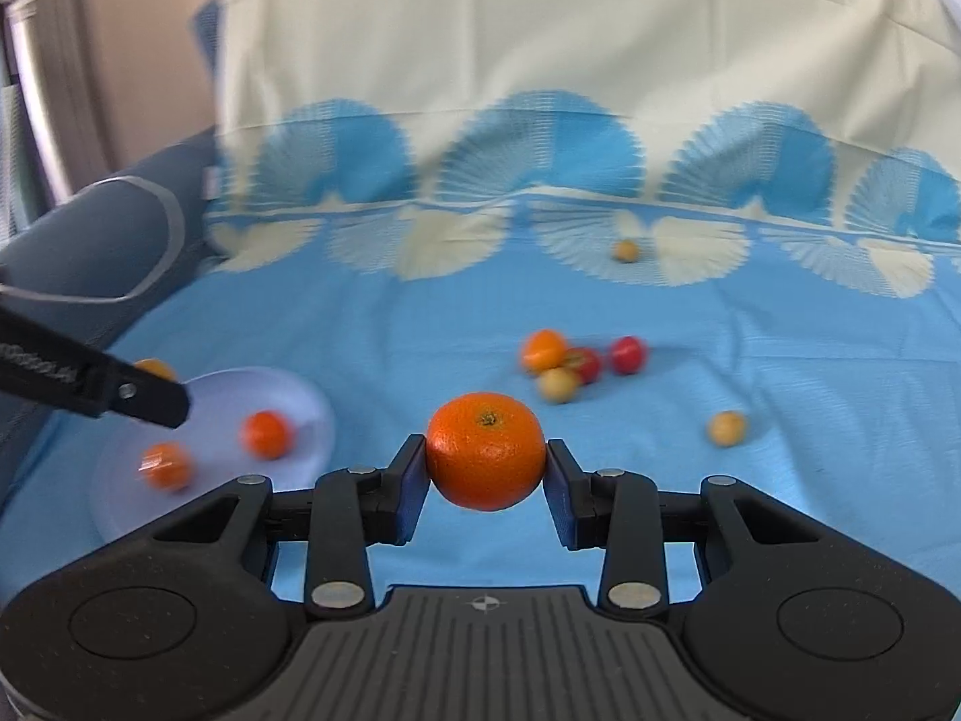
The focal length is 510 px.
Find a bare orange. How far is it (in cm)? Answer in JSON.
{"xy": [483, 439], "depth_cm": 12.3}
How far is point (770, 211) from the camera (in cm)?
56.3
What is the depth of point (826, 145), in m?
0.51
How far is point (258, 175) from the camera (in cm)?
64.3
